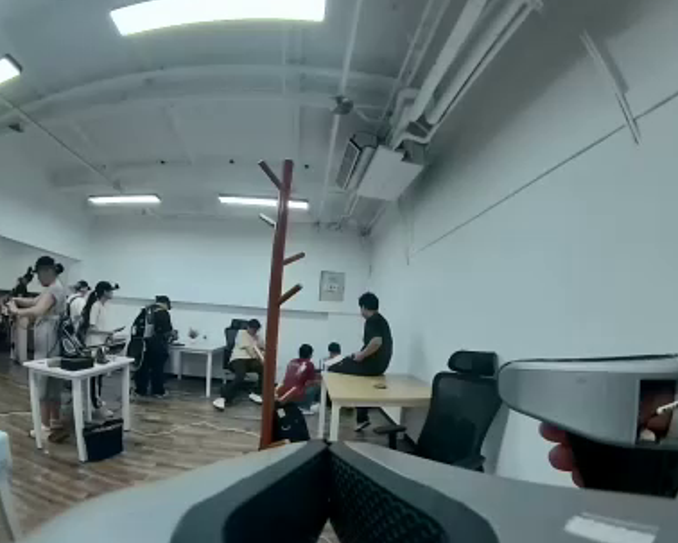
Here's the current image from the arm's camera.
Depth reading at the spot at pixel (x=300, y=384), in meters? Digits only.

3.44

Distance from camera to the spot at pixel (x=130, y=319) minus distance to the coat stand at (x=277, y=305): what is it, in meters? Digits only.

3.60

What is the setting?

It is a large indoor room with white walls, desks and several people.

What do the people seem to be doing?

standing or sitting around work tables

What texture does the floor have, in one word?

woodgrain

Find the depth of the spot at pixel (x=216, y=120). Measure in meters. Digits only.

2.90

The spot at pixel (x=393, y=334) or the spot at pixel (x=207, y=273), farther from camera?

spot at pixel (x=207, y=273)

